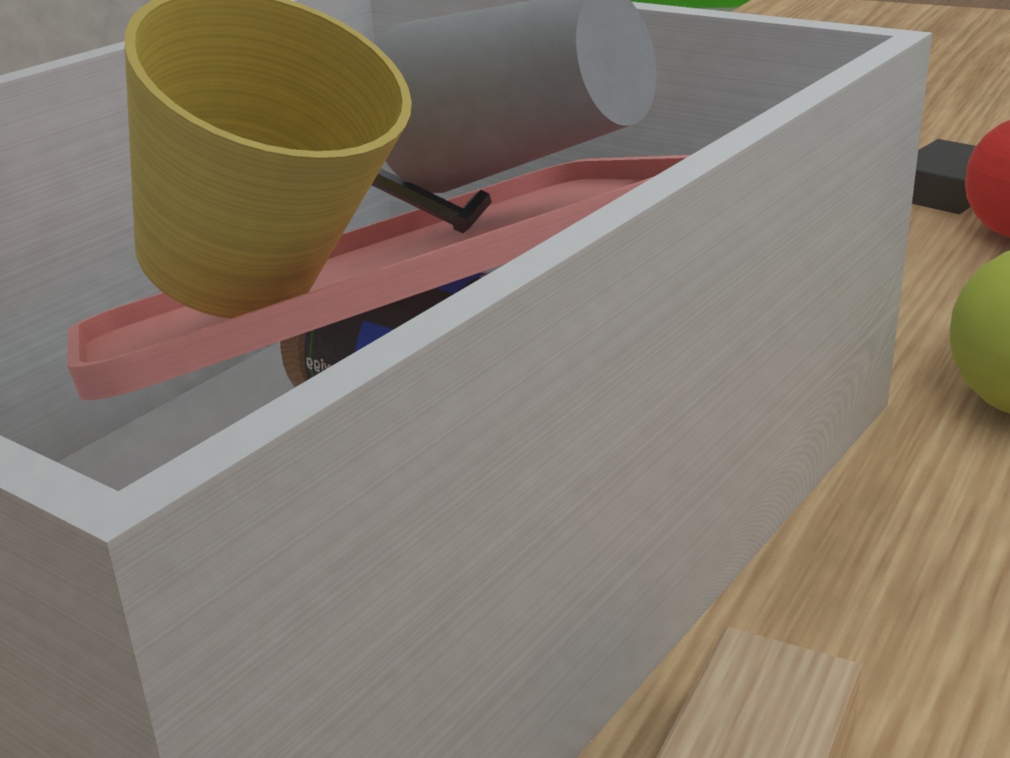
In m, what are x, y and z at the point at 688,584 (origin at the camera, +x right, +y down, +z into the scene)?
(0.063, 0.071, 0.427)

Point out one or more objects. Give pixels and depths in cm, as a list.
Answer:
- cup [516,85]: 43.8 cm
- tray [347,264]: 50.0 cm

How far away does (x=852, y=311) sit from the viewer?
49.4cm

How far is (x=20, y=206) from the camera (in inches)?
19.90

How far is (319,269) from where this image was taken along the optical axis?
0.419 metres

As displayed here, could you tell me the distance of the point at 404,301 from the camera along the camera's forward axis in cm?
50.8

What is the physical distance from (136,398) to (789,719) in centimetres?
35.2

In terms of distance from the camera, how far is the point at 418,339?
0.891 ft

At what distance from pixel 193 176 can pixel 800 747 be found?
0.789 feet

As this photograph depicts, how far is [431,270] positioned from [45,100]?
0.678 ft

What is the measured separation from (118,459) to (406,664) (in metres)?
0.299

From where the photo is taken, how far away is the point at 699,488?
1.358ft

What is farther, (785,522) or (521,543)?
(785,522)

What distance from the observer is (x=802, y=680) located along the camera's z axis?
14.56 inches

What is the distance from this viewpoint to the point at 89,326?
1.632 feet

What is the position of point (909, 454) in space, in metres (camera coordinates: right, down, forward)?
(0.175, 0.033, 0.532)

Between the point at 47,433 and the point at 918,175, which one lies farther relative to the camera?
the point at 918,175

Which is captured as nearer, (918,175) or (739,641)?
(739,641)
